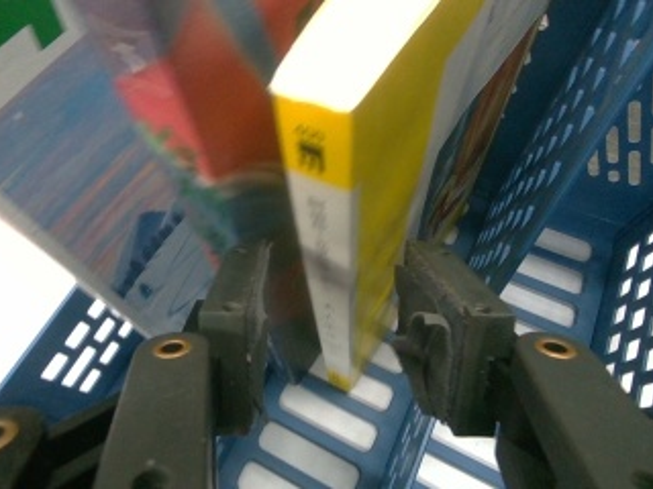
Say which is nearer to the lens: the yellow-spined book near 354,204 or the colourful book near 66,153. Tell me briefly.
The yellow-spined book, by the look of it.
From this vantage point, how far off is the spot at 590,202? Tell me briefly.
Close to 11.2 in.
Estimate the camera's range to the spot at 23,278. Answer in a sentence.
It's 11.6 in away.
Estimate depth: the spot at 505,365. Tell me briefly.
Somewhere near 2.9 in.
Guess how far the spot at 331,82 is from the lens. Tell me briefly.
Approximately 2.4 in.
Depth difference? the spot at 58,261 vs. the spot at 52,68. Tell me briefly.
Just about 1.1 in.
